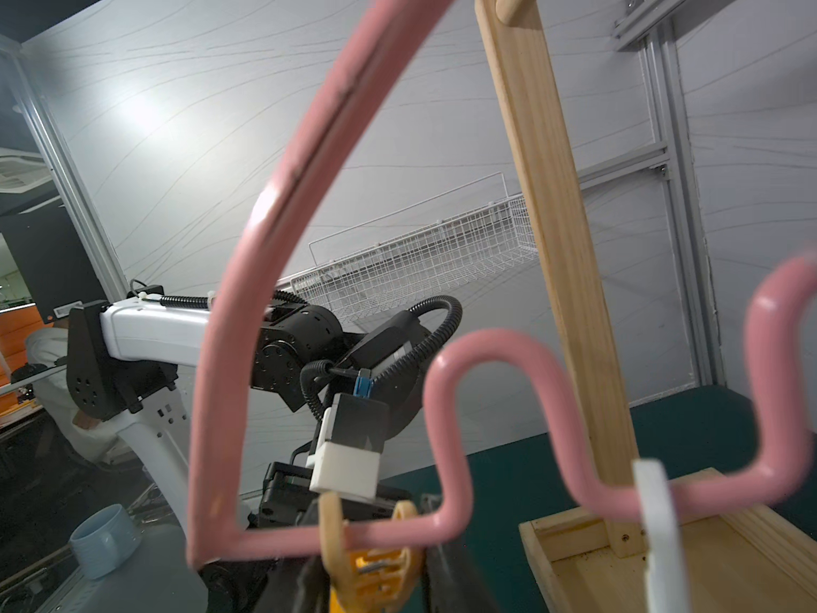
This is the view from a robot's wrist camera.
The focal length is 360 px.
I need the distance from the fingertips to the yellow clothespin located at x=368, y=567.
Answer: 0.7 inches
